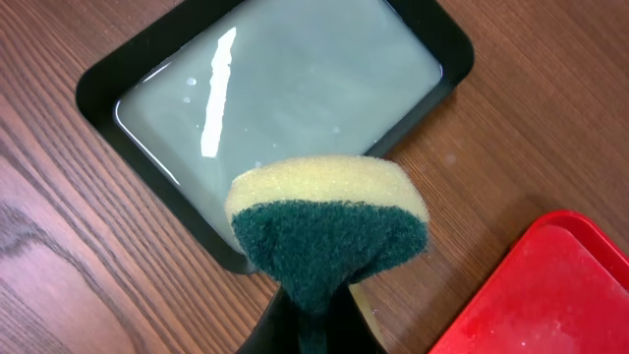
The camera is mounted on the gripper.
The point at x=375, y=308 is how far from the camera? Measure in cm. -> That's 27.5 cm.
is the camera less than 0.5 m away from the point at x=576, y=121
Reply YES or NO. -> YES
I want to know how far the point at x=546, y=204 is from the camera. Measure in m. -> It's roughly 0.308 m from the lens.
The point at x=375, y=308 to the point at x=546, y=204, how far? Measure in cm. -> Roughly 19.7 cm.
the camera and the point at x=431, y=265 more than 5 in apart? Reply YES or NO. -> YES
